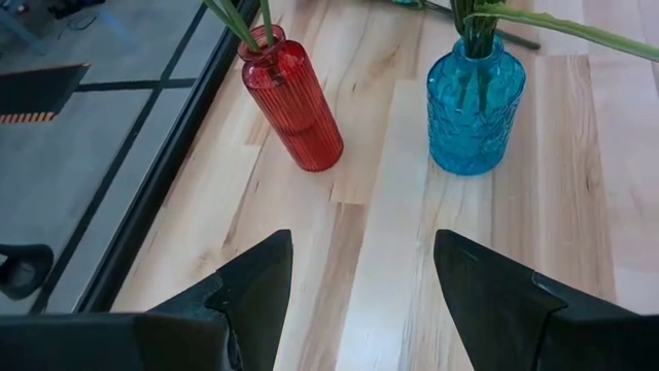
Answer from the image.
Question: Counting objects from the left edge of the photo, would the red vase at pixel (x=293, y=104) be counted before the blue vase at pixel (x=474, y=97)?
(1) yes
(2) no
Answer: (1) yes

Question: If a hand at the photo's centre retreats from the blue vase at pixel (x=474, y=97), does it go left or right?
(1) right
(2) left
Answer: (2) left

